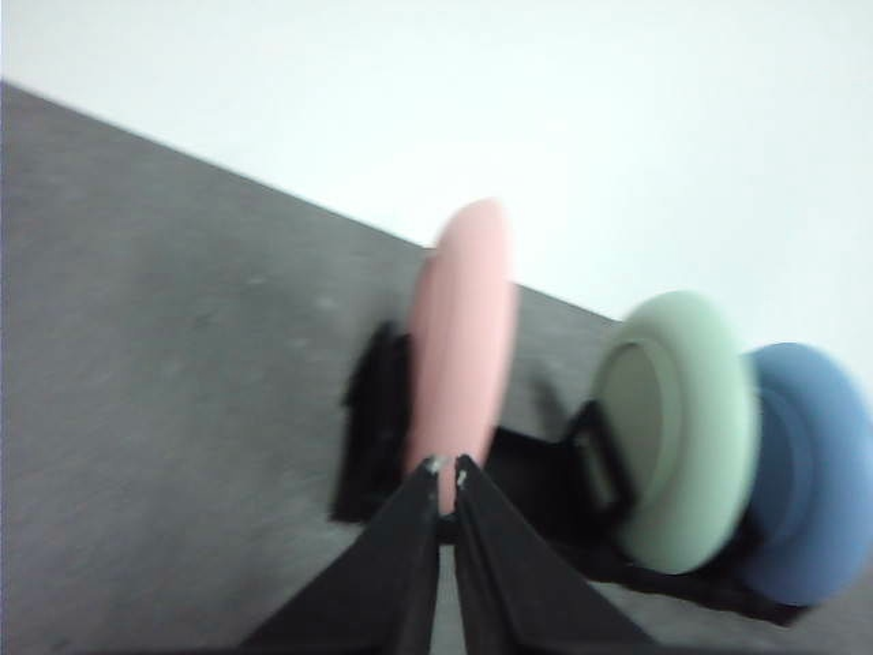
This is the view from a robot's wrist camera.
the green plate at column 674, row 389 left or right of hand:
Right.
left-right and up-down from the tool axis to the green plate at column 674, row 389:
Right: 14.3 cm; down: 10.4 cm.
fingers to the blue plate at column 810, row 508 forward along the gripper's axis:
24.6 cm.
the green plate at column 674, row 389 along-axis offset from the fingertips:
25.1 cm.
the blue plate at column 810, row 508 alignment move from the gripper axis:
Right: 24.4 cm; down: 19.0 cm.
